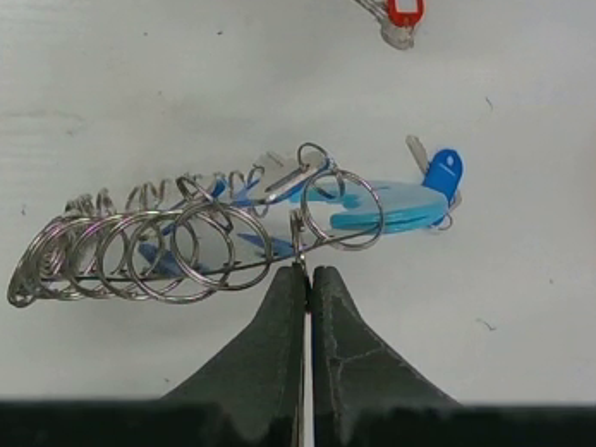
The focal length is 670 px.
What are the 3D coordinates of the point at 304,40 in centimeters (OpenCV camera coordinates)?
(0.4, -9.5, 34.5)

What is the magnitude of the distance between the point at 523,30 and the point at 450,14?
5.6cm

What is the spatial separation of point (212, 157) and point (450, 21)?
6.45 inches

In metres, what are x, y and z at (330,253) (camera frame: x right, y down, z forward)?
(0.018, 0.016, 0.363)

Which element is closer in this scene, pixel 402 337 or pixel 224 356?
pixel 224 356

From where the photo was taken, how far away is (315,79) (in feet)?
1.148

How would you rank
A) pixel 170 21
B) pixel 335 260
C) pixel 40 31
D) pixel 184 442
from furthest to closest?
pixel 335 260
pixel 170 21
pixel 40 31
pixel 184 442

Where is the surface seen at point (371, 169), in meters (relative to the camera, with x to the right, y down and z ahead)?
(0.041, -0.030, 0.369)

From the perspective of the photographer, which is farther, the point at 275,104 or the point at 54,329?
the point at 275,104

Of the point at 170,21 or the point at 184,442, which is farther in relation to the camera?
the point at 170,21

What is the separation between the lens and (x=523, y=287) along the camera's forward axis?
42.3cm

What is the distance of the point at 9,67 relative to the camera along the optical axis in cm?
28.9

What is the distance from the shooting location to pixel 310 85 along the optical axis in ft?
1.144

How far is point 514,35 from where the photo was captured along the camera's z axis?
40.3cm

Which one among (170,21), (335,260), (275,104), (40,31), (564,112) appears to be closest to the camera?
(40,31)

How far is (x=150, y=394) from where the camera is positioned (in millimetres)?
328

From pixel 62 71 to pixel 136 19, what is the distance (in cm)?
4.1

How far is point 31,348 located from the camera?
30.4 cm

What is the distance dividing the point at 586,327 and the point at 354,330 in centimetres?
39.7

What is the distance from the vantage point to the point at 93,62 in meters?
0.303

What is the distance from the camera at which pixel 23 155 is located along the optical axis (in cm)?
29.5

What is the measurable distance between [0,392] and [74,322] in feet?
0.140

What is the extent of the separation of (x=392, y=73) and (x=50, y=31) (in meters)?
0.177
